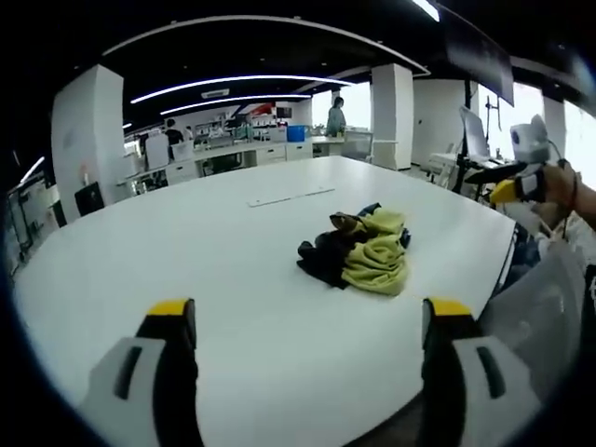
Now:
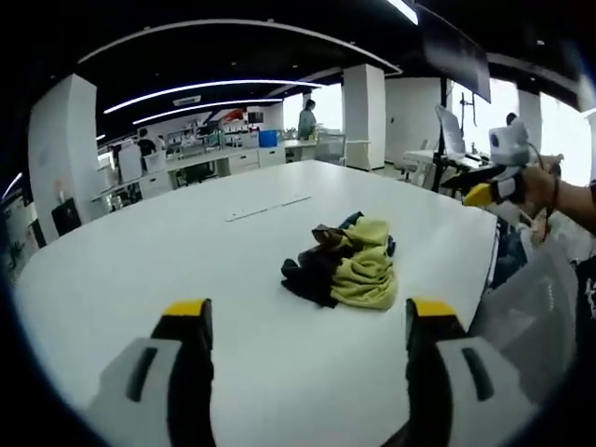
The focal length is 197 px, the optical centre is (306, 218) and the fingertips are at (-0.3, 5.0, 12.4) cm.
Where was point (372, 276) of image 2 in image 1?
[382, 261]
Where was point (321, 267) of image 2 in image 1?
[337, 251]
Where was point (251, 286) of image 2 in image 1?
[267, 265]
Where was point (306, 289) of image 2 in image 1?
[321, 271]
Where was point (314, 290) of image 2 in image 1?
[327, 272]
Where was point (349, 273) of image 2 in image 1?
[361, 256]
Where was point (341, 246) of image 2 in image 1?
[355, 231]
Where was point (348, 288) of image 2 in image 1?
[359, 271]
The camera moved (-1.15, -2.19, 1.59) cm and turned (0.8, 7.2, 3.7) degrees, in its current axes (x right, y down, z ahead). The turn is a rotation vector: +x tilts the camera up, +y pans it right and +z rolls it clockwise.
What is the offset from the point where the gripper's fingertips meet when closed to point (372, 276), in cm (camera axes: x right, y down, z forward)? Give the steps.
Match in image 1: (382, 261)
Lens distortion: small
Without the rotation = (382, 261) rotated by (-0.8, -7.2, -3.7) degrees = (357, 258)
Disparity in y = 258 - 276 = -18 px
Pixels from centre = 258 - 218 = 40 px
Depth = (focal length * move down - pixels from centre * move ahead) / disparity = (197 * (-2.19) - 40 * 1.59) / (-18) = (-431.43 - 63.6) / (-18) = -495.03 / (-18) = 27.5 cm
Right of the camera: about 9.9 cm
Down from the camera: about 8.7 cm
From the fingertips = (right, down, depth) - fingertips = (9.9, 8.7, 27.5) - (-0.3, 5.0, 12.4) = (10.2, 3.7, 15.1) cm
Would the fingertips close on that exact spot? no
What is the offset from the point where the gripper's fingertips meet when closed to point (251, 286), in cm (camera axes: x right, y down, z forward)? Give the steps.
Match in image 1: (267, 265)
Lens distortion: too large to triangulate
Estimated depth: about 30.6 cm
Right of the camera: about -9.1 cm
Down from the camera: about 11.4 cm
From the fingertips = (right, down, depth) - fingertips = (-9.1, 11.4, 30.6) - (-0.3, 5.0, 12.4) = (-8.8, 6.4, 18.2) cm
Would the fingertips close on that exact spot? no
